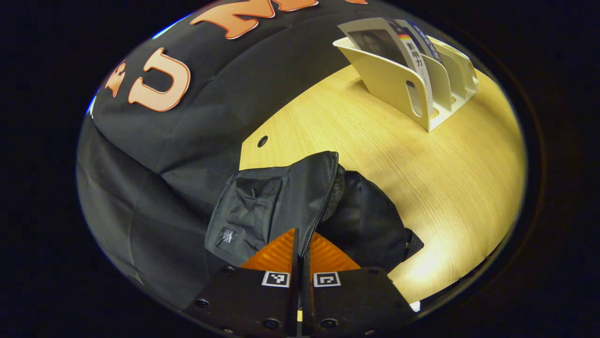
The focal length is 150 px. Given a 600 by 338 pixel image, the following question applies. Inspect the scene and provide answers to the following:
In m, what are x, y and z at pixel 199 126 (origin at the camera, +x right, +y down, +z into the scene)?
(-0.453, -0.237, 0.554)

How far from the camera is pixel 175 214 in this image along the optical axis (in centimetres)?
59.7

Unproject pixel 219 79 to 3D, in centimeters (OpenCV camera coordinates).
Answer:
(-29.8, -39.9, 40.1)

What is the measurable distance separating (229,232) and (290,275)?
31.6 cm

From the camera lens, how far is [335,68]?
48.4 cm

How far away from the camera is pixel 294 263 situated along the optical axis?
0.270ft

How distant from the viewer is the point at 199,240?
2.041 ft

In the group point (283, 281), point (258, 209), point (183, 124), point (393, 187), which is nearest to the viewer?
point (283, 281)

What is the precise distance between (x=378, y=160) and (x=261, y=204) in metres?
0.268

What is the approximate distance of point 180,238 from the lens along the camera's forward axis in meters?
0.534

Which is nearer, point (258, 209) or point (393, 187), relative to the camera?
point (393, 187)

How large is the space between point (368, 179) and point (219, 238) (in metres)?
0.387

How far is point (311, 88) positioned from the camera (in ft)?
1.796

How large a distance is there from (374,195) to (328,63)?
608 mm

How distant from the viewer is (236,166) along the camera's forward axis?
0.852 m

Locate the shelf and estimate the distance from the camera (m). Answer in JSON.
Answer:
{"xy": [389, 80], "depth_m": 0.184}

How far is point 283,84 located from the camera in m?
0.513

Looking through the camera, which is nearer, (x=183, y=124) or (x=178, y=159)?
(x=183, y=124)

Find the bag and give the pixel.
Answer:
(277, 206)
